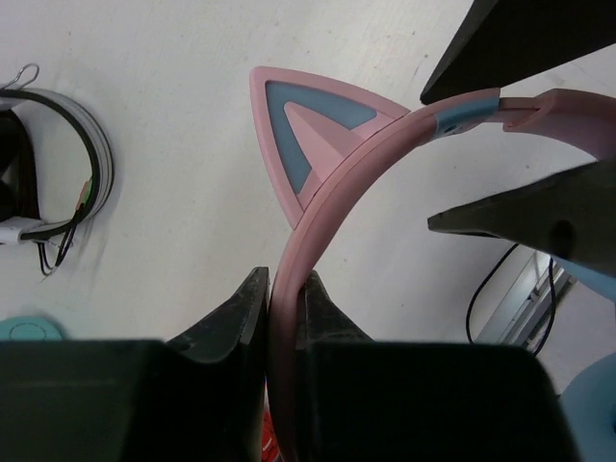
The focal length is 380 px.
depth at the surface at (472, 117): 123 mm
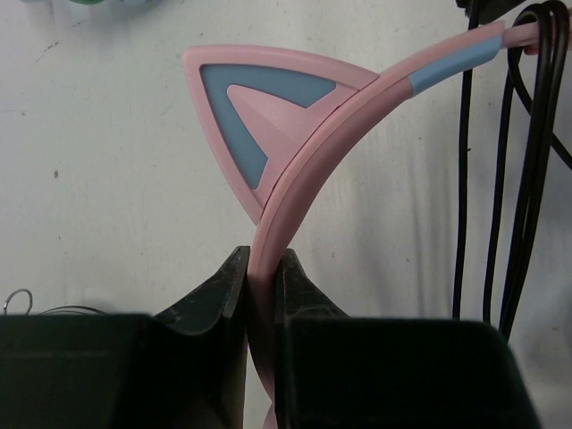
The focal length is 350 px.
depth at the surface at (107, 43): 274 mm
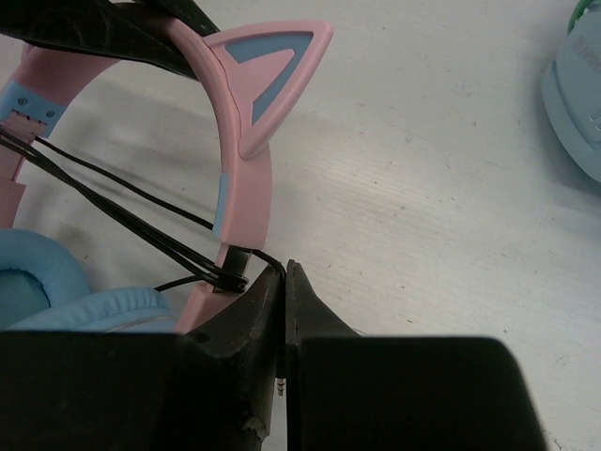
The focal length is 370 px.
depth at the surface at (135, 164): 241 mm
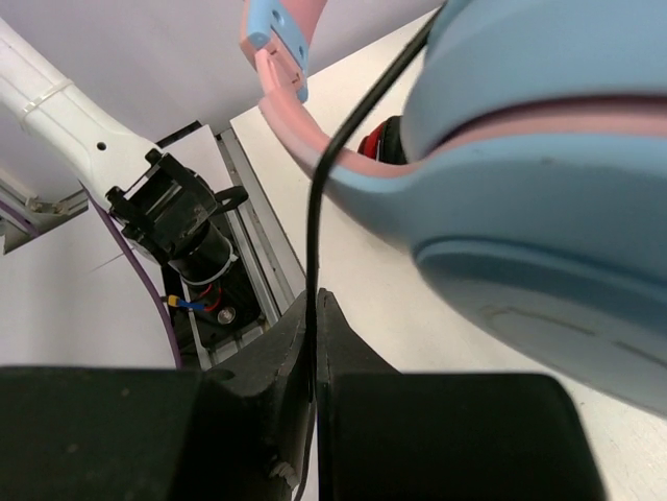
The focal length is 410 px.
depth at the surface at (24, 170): 599 mm
